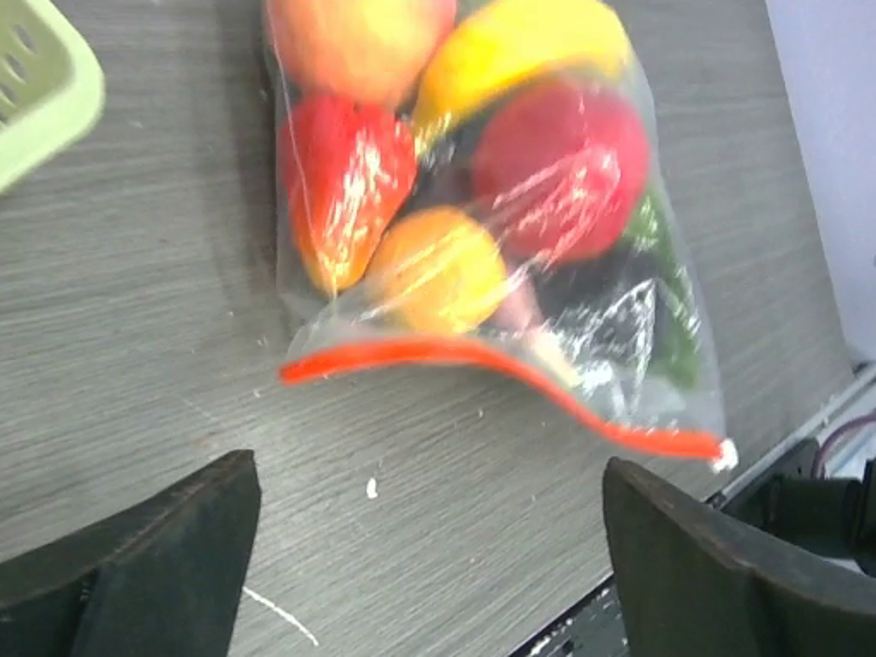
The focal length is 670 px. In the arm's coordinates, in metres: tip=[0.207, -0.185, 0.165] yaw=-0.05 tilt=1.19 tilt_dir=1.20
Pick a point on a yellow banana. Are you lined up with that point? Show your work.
Yellow banana: pixel (539, 28)
Going straight down, the gripper lands at: (195, 490)
Gap right in the picture ~ 0.092 m
Gap up in the picture ~ 0.191 m
Picture right, in the arm's axes = (cos(yaw), sin(yaw)) = (cos(-0.05), sin(-0.05)) = (0.999, -0.050)
Picture up, in the arm's axes = (-sin(yaw), cos(yaw)) = (0.050, 0.999)
Move = gap right * picture right + gap up * picture up = 0.092 * (0.999, -0.050) + 0.191 * (0.050, 0.999) = (0.101, 0.186) m
New position = tip + move = (0.207, -0.185) + (0.101, 0.186) = (0.308, 0.001) m
Distance to move = sqrt(0.101**2 + 0.186**2) = 0.212 m
Lined up (within 0.02 m)? 0.212 >= 0.02, so no
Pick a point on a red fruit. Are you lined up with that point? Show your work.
Red fruit: pixel (345, 151)
Going straight down, the gripper lands at: (195, 490)
Gap right in the picture ~ 0.028 m
Gap up in the picture ~ 0.130 m
Picture right, in the arm's axes = (cos(yaw), sin(yaw)) = (cos(-0.05), sin(-0.05)) = (0.999, -0.050)
Picture up, in the arm's axes = (-sin(yaw), cos(yaw)) = (0.050, 0.999)
Move = gap right * picture right + gap up * picture up = 0.028 * (0.999, -0.050) + 0.130 * (0.050, 0.999) = (0.034, 0.128) m
New position = tip + move = (0.207, -0.185) + (0.034, 0.128) = (0.241, -0.057) m
Distance to move = sqrt(0.034**2 + 0.128**2) = 0.132 m
Lined up (within 0.02 m)? 0.132 >= 0.02, so no
